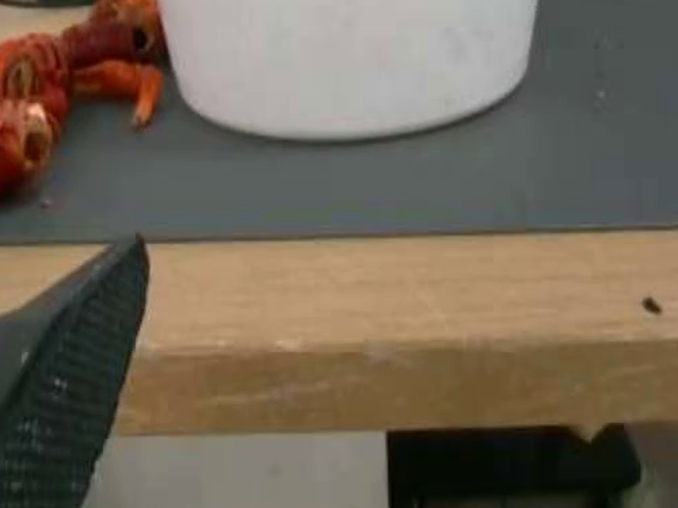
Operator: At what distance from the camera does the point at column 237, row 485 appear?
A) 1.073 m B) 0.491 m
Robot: A
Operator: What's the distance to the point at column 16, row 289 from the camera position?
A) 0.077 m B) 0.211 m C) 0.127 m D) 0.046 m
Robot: B
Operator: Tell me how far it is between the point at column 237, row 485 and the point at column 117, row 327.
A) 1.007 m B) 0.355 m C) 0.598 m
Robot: A
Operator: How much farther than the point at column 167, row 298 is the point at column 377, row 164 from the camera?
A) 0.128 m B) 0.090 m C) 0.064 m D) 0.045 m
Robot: C
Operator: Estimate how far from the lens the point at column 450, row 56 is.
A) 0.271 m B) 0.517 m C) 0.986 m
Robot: A
